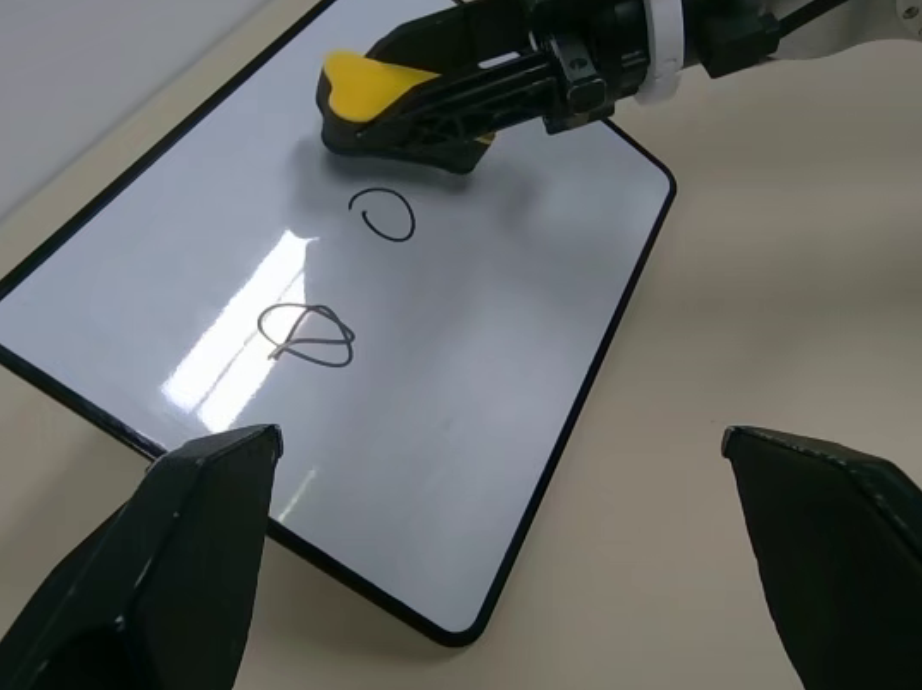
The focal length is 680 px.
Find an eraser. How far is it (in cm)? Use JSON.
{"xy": [373, 98], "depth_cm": 25.1}
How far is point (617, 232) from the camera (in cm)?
32.7
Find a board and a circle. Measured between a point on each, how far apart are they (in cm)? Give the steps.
Board: pixel (467, 405), depth ~ 26.1 cm
Circle: pixel (383, 215), depth ~ 27.3 cm
Difference in the image plane ~ 8.4 cm
Depth difference = 27.3 - 26.1 = 1.2 cm
Distance = sqrt(difference in the image plane**2 + depth difference**2) = sqrt(8.4**2 + 1.2**2) = 8.5 cm
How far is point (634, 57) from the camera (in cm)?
24.3
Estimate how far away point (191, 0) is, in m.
0.446
